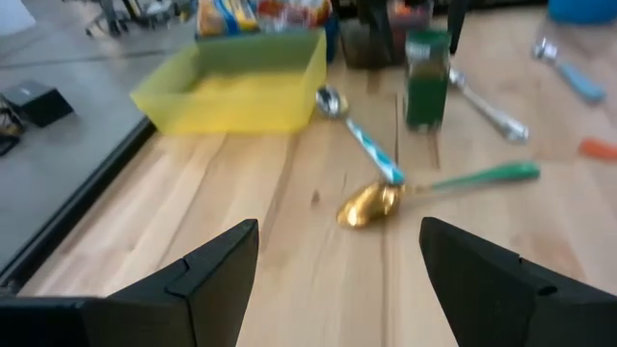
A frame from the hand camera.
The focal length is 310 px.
Q1. Which direction, right or left, would a camera pan that heads toward the green-lidded spice jar? Return JSON.
A1. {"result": "right"}

Q2. Which half of the picture (left or right) would you mask so that the green-lidded spice jar disappears? Return JSON.
A2. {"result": "right"}

